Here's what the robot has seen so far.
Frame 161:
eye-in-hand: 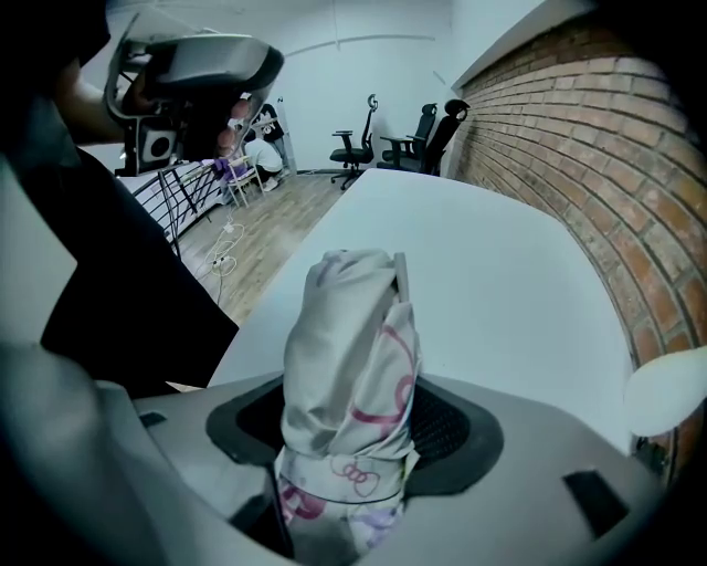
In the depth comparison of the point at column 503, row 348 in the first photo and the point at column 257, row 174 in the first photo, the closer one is the point at column 503, row 348 in the first photo.
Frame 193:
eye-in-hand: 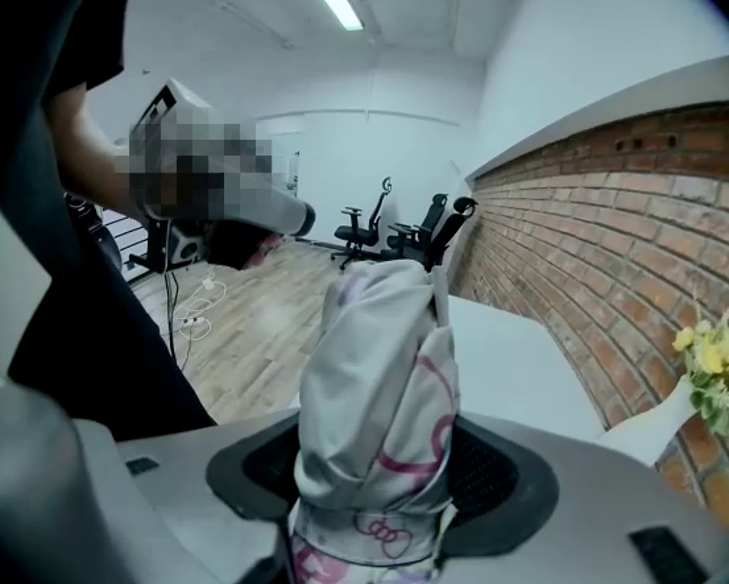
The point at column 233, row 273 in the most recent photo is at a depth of 1.90m.
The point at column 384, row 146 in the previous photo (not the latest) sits 1.84m from the camera.
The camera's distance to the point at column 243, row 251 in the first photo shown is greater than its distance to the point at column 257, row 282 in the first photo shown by 0.20m.
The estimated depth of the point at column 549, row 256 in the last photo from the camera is 0.56m.
